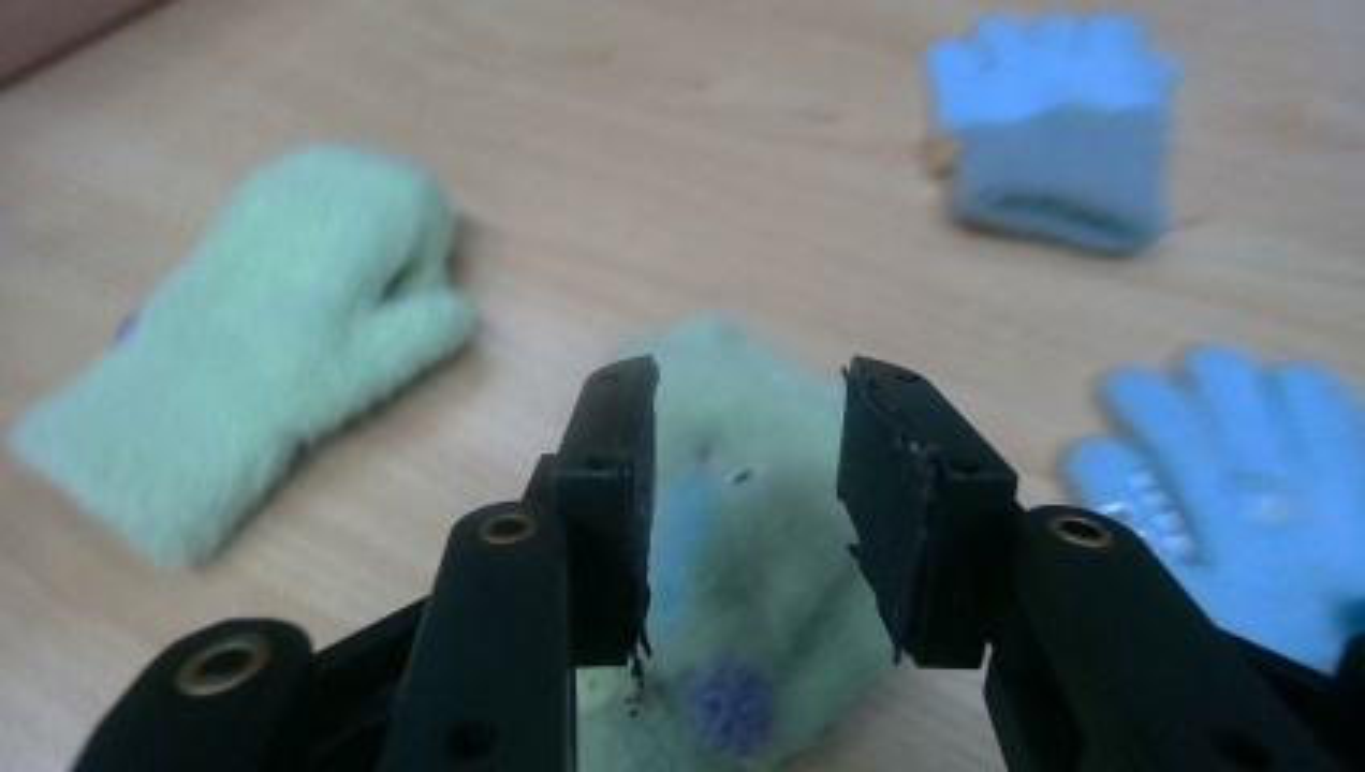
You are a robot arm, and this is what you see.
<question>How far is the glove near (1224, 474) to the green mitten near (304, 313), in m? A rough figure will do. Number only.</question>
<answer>0.22</answer>
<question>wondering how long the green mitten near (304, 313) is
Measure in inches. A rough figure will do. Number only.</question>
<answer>4</answer>
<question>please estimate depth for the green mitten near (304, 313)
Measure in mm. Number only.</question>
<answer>167</answer>
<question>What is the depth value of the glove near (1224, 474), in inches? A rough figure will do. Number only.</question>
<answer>6</answer>
